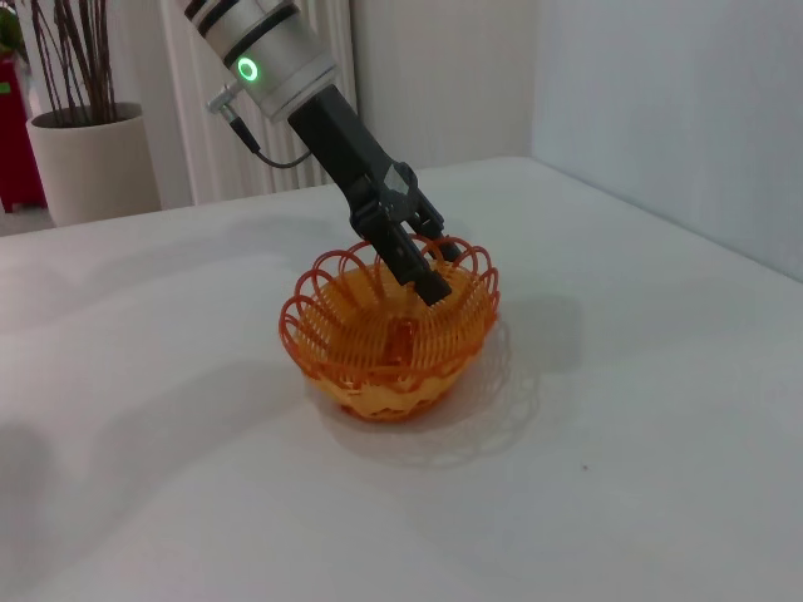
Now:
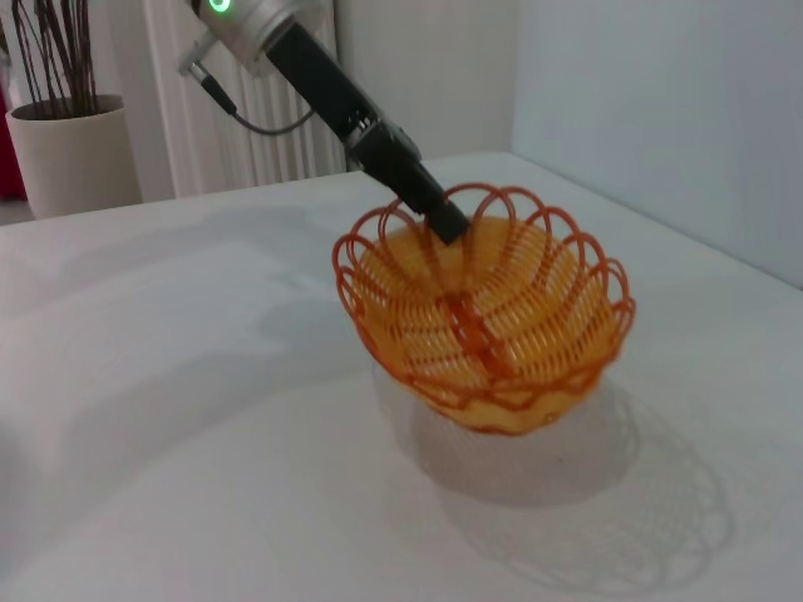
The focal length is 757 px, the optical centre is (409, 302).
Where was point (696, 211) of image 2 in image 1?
[714, 216]
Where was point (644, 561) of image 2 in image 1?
[662, 573]
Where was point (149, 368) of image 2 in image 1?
[168, 377]
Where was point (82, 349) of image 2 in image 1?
[101, 358]
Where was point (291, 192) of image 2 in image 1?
[304, 200]
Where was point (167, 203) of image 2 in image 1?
[184, 212]
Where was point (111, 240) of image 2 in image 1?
[129, 248]
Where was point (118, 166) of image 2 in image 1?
[136, 172]
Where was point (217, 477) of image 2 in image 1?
[235, 487]
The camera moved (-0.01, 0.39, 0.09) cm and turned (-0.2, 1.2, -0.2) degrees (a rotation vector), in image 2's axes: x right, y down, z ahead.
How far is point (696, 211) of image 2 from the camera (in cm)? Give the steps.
Same point in image 1: (714, 216)
Lens distortion: small
Without the rotation = (714, 216) rotated by (0.2, -1.2, 0.2) degrees = (696, 215)
Shift in y = 215 − 211 = 4 px, too small to triangulate
Estimated depth ≈ 61.3 cm
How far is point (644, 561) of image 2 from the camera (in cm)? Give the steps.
Same point in image 1: (662, 573)
Lens distortion: small
Without the rotation = (662, 573) rotated by (0.2, -1.2, 0.2) degrees = (643, 569)
Shift in y = 569 − 561 = 8 px, too small to triangulate
Estimated depth ≈ 31.6 cm
